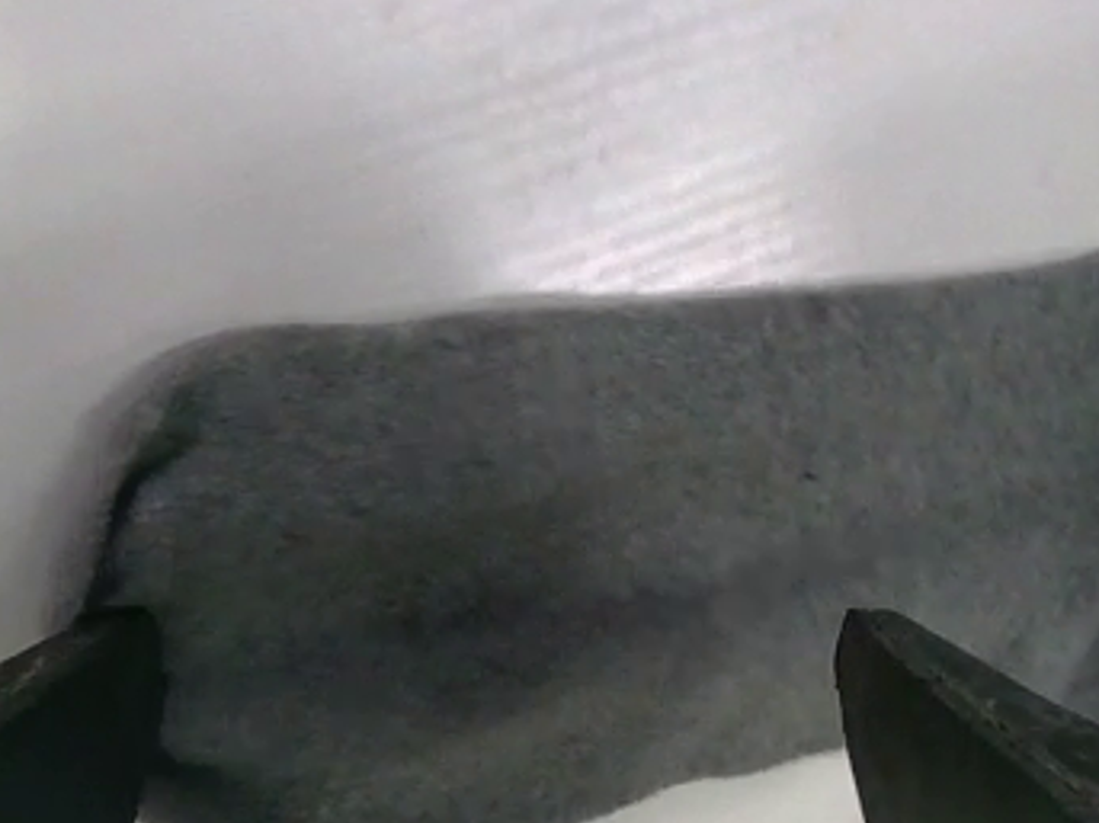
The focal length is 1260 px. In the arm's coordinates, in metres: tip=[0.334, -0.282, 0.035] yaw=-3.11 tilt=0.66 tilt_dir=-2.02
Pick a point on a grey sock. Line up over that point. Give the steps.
Grey sock: pixel (488, 574)
Where the gripper would land: (449, 572)
Error right in the picture: about 0.006 m
Error up in the picture: about -0.001 m
Picture right, in the arm's axes = (cos(yaw), sin(yaw)) = (cos(-3.11), sin(-3.11)) = (-1.000, -0.032)
Picture up, in the arm's axes = (-sin(yaw), cos(yaw)) = (0.032, -1.000)
Move = error right * picture right + error up * picture up = 0.006 * (-1.000, -0.032) + (-0.001) * (0.032, -1.000) = (-0.006, 0.001) m
Target = tip + move = (0.334, -0.282) + (-0.006, 0.001) = (0.328, -0.281) m
Length of the move = sqrt((-0.006)^2 + 0.001^2) = 0.006 m
Already lined up (within 0.02 m)? 0.006 < 0.02, so yes
